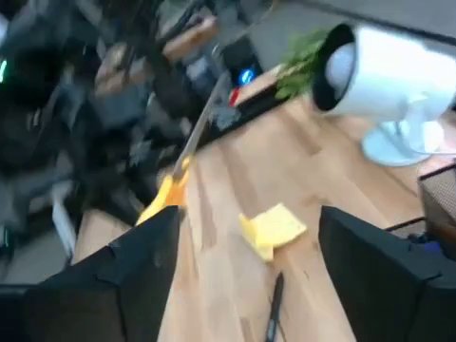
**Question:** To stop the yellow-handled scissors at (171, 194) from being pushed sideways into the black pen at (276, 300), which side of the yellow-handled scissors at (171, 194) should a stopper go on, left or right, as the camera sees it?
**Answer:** right

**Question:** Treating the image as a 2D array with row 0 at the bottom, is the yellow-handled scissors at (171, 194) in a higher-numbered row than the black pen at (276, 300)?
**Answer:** yes

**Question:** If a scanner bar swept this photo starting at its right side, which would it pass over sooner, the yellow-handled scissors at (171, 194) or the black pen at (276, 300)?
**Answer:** the black pen

